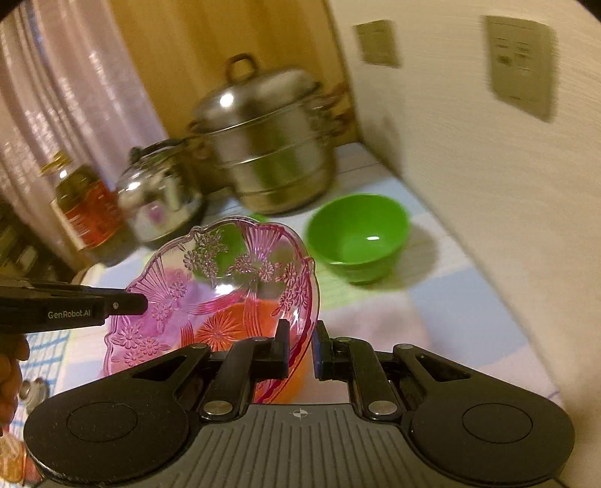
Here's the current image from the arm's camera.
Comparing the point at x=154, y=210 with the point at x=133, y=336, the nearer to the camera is the point at x=133, y=336.
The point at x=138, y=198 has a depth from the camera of 58.5 centimetres.
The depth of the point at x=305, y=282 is 16.0 centimetres.
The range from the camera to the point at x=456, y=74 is 24.4 centimetres.
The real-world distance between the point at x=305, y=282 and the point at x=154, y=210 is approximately 58.0 centimetres.
